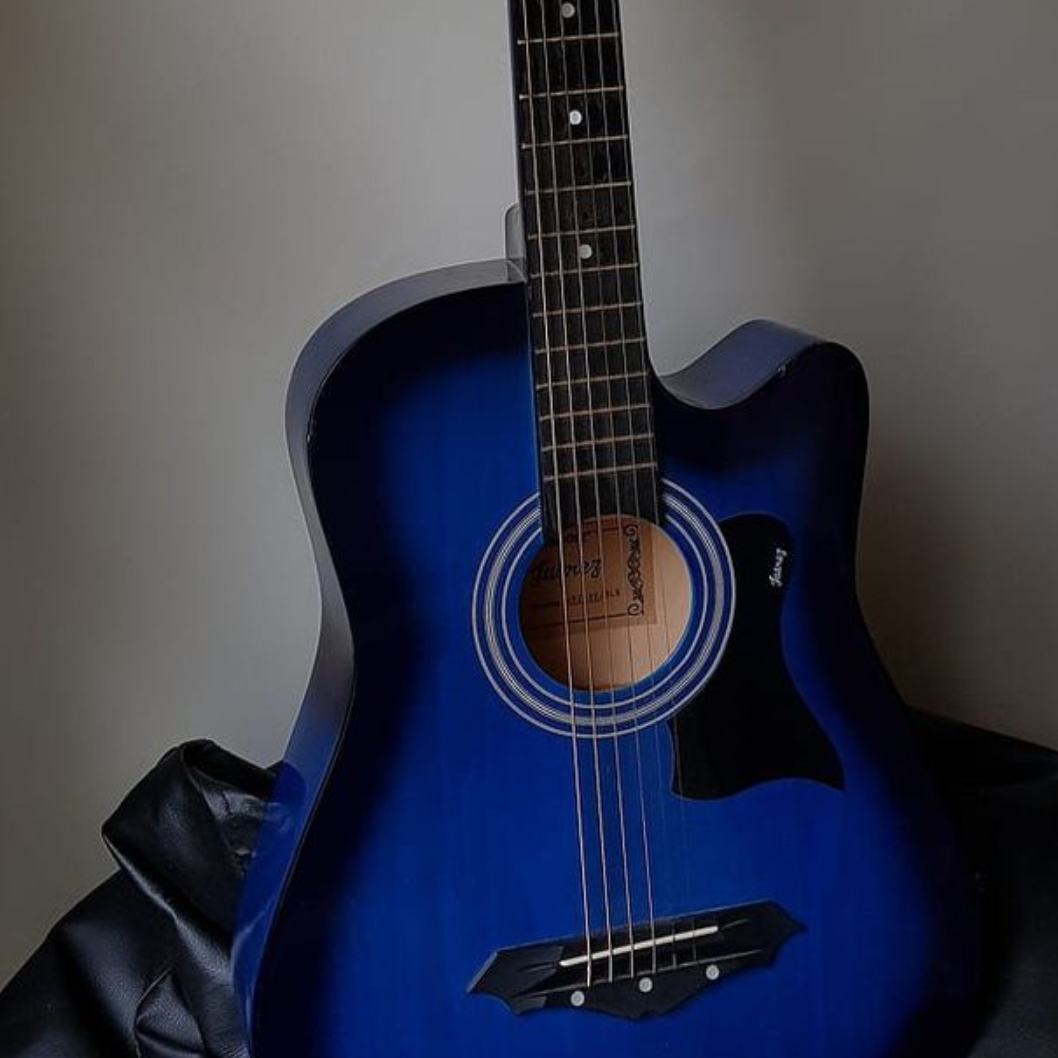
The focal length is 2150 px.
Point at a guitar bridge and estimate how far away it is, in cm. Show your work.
Location: (637, 962)
Opposite edges: (473, 994), (801, 931)
Apparent size = √((801 - 473)² + (994 - 931)²) = 334 px
Actual size ≈ 15.4 cm
Distance from the camera = focal length · actual size / apparent size = 2150 · 15.4 / 334 = 99.1 cm
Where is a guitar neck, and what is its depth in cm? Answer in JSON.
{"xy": [565, 39], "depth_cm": 99.0}
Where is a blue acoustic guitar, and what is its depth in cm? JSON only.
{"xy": [572, 563], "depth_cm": 99.4}
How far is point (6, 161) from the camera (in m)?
1.09
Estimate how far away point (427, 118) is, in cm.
115.5
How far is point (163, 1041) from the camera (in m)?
1.04
